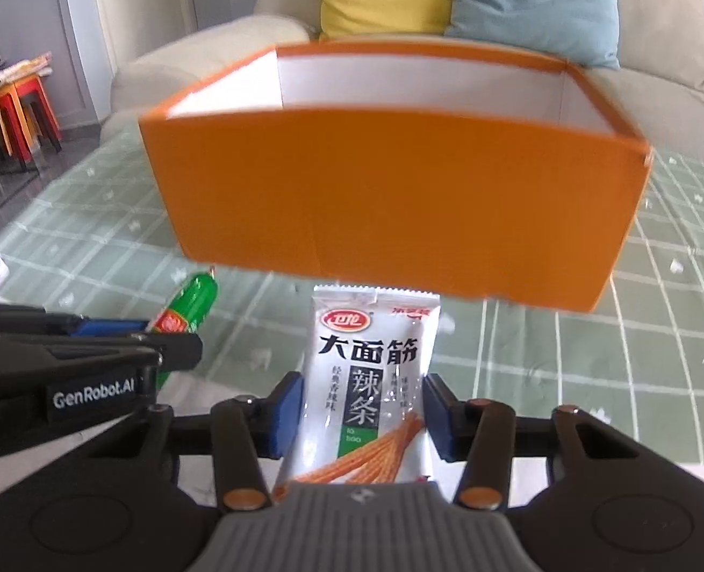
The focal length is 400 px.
Between pixel (121, 32) and pixel (176, 131), how far is it, in meters?
2.453
Between pixel (23, 371) and pixel (420, 65), how far is it, in meters?
0.379
Between pixel (398, 473) and pixel (620, 510), how far is it, in meters?
0.082
how much further back is pixel (121, 32) compared to pixel (23, 371)
In meters, please.
1.681
Verify: pixel (176, 131) has smaller depth from the camera than pixel (611, 527). Yes or no?
No
